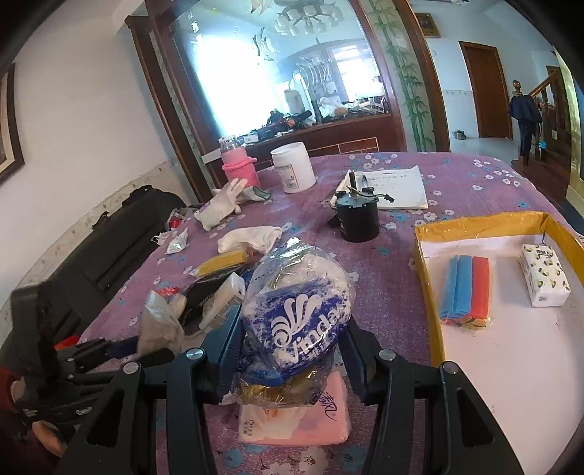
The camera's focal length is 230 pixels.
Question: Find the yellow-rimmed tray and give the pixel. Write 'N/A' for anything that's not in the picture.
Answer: <427, 278>

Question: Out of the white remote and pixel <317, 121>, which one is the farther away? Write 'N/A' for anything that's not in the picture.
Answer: N/A

